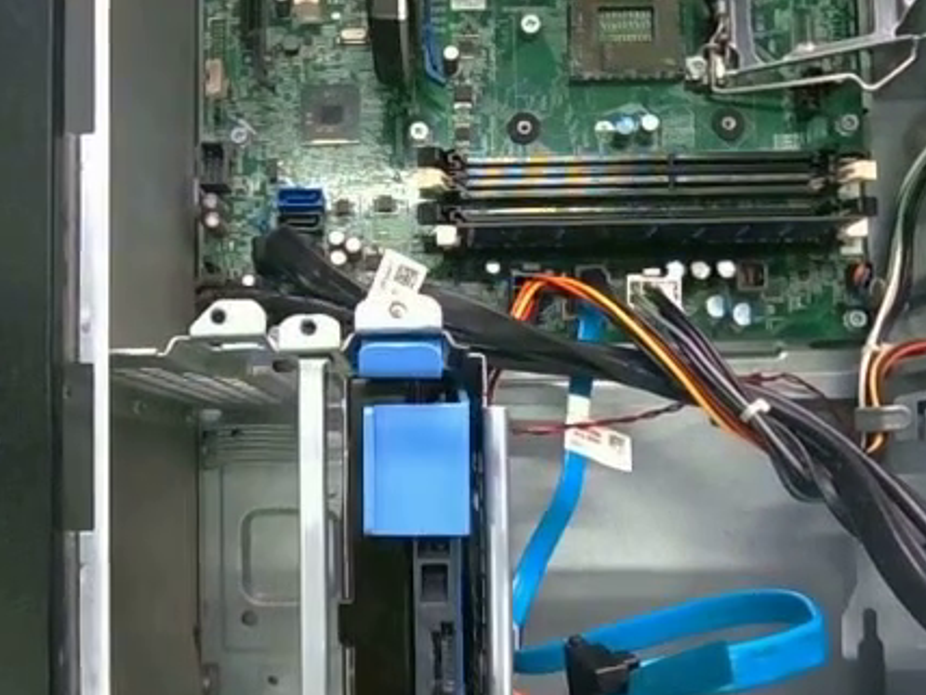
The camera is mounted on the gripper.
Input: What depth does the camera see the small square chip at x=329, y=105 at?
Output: roughly 317 mm
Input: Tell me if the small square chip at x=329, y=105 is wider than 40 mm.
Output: no
